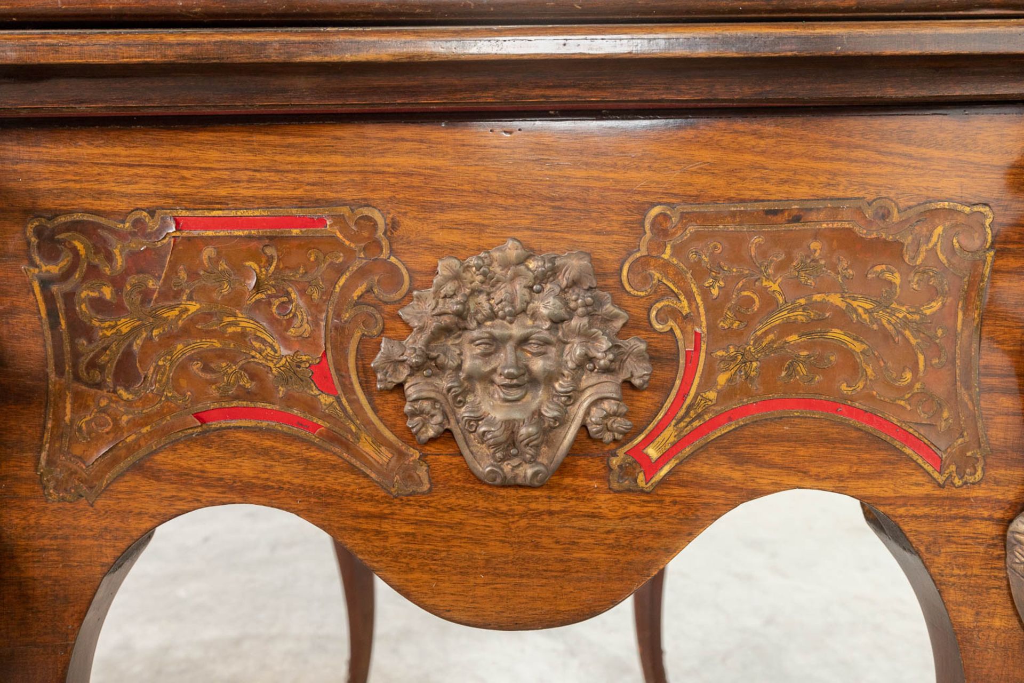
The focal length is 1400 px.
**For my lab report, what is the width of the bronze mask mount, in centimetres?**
Approx. 10.1 cm.

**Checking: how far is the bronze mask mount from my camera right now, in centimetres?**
Approx. 51.3 cm.

